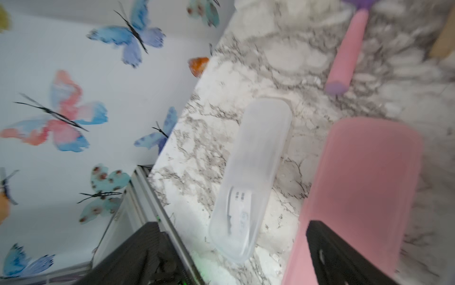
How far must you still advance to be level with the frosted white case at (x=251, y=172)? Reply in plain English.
Approx. 13.5 centimeters.
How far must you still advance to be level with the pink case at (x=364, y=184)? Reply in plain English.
Approx. 6.8 centimeters.
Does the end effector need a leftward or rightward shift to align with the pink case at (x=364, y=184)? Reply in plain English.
That's right.
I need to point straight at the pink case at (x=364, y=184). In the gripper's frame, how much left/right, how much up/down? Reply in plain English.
Aligning the claw with the pink case at (x=364, y=184) in the gripper's own frame takes 14.0 centimeters to the right and 2.3 centimeters down.
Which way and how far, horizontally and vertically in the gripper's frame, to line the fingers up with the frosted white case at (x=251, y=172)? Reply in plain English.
You'd move 3.4 centimeters to the right and 6.0 centimeters down.
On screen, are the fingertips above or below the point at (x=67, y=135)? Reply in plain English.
The fingertips appear below the point at (x=67, y=135) in the picture.
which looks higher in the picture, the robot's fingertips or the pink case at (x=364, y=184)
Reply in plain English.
The pink case at (x=364, y=184) is higher in the picture.
